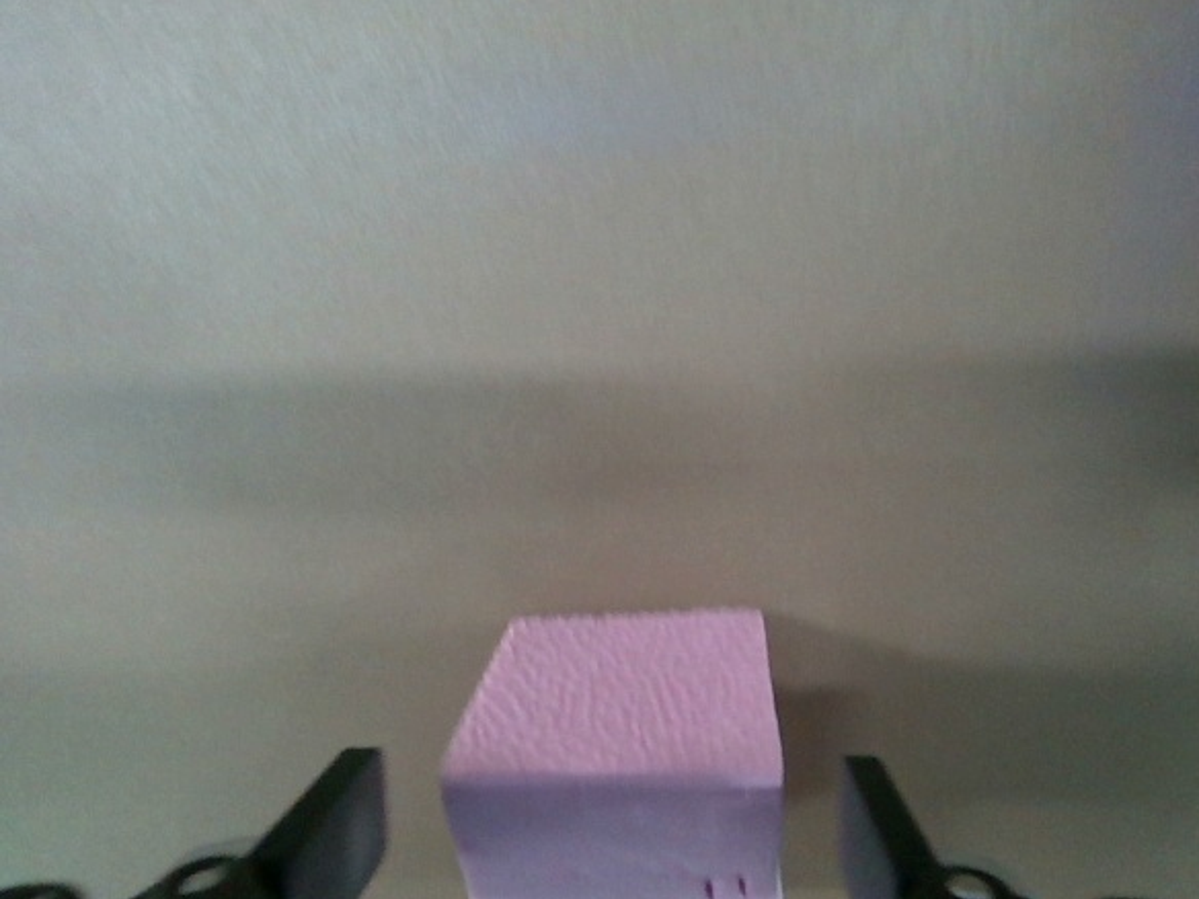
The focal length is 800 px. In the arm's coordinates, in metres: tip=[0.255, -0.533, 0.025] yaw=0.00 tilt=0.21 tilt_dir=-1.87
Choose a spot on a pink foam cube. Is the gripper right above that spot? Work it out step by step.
Pink foam cube: at (616, 705)
Spot straight below the gripper: (613, 797)
Offset right in the image ≈ 0.002 m
Offset up in the image ≈ 0.025 m
Image right, in the arm's axes = (cos(yaw), sin(yaw)) = (cos(0.00), sin(0.00)) = (1.000, 0.000)
Image up, in the arm's axes = (-sin(yaw), cos(yaw)) = (0.000, 1.000)
Move = offset right * image right + offset up * image up = 0.002 * (1.000, 0.000) + 0.025 * (0.000, 1.000) = (0.002, 0.025) m
New position = tip + move = (0.255, -0.533) + (0.002, 0.025) = (0.257, -0.508) m
Distance to move = sqrt(0.002^2 + 0.025^2) = 0.025 m
Lined up (within 0.02 m)? 0.025 >= 0.02, so no
